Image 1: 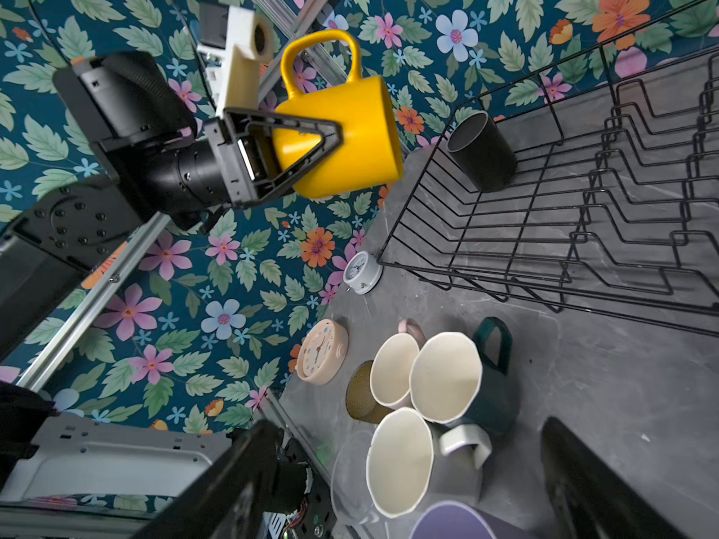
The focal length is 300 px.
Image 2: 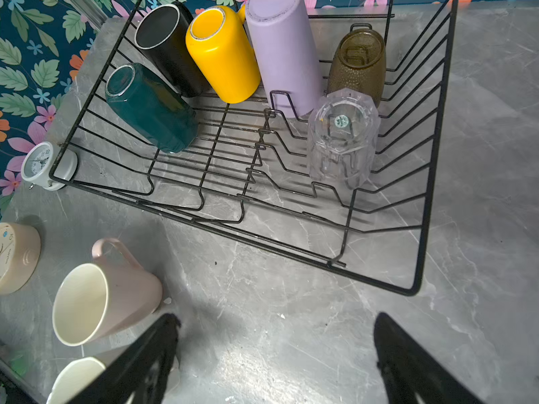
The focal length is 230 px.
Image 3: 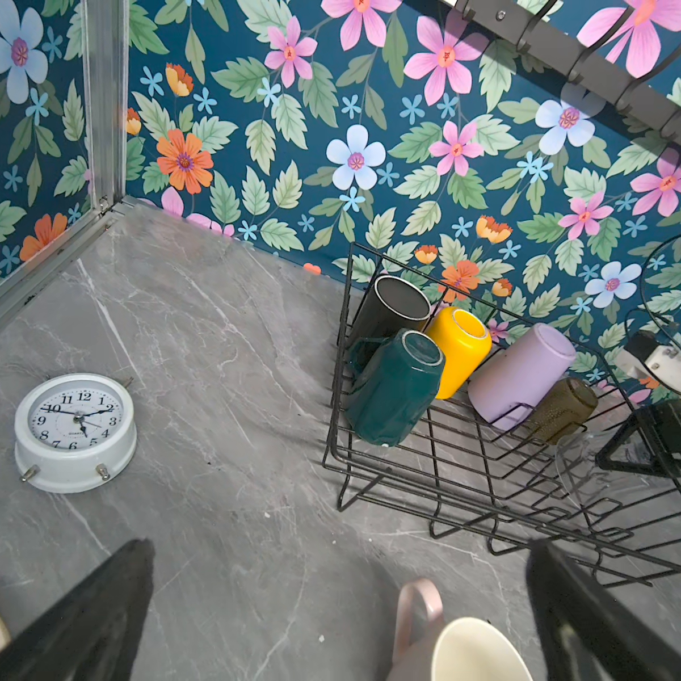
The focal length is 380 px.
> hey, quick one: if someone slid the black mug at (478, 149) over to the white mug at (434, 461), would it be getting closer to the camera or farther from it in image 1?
closer
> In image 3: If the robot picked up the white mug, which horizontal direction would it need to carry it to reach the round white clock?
left
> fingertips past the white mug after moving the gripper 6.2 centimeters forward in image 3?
no
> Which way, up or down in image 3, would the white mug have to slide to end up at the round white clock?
up
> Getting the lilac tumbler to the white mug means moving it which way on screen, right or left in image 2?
left
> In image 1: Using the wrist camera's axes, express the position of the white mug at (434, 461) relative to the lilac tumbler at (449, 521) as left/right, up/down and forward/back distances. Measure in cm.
0.8 centimeters left, 2.3 centimeters up and 3.2 centimeters forward
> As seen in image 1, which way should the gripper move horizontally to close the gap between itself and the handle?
right
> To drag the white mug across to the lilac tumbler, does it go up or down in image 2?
up
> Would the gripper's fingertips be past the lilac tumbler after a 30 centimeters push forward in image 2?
yes
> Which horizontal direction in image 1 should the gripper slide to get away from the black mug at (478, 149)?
left
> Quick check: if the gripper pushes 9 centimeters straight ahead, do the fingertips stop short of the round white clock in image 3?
yes
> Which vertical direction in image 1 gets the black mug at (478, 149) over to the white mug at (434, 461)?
down
